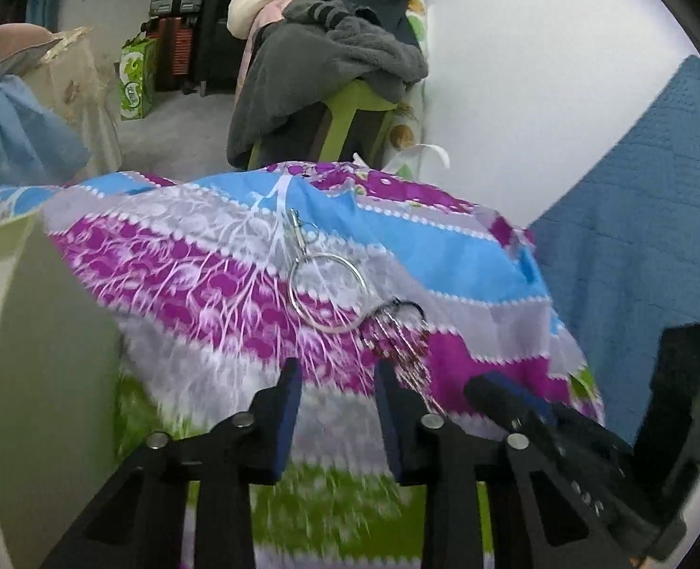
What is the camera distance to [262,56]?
47.6cm

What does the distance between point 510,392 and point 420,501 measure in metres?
0.094

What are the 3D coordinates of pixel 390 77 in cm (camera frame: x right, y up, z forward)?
(8.1, 38.6, 43.6)

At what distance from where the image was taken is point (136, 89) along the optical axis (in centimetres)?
71.0

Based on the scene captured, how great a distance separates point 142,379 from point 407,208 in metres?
0.253

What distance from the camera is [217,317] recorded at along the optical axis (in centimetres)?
16.4

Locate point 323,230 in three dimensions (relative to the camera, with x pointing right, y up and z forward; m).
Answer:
(-0.021, 0.044, 0.231)

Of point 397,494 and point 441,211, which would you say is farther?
point 441,211

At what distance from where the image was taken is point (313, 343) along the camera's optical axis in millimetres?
185

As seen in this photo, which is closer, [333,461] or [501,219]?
[333,461]

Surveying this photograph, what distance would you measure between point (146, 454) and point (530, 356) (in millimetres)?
263

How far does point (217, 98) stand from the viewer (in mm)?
1062

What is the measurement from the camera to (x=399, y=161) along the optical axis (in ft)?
1.701

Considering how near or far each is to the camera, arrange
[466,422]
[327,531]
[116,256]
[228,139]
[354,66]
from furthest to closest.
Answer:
[228,139] > [354,66] > [466,422] > [116,256] > [327,531]

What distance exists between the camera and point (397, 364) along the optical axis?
0.649 feet

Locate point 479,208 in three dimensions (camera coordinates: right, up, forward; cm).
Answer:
(17.5, 10.3, 35.4)

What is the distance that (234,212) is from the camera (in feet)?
0.644

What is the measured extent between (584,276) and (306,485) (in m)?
0.363

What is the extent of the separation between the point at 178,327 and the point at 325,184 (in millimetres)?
211

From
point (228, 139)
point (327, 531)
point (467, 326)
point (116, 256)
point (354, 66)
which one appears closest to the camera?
point (327, 531)

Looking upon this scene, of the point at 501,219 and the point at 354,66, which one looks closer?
the point at 501,219

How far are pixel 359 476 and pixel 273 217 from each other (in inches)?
7.62

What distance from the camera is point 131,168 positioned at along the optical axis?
0.704 metres
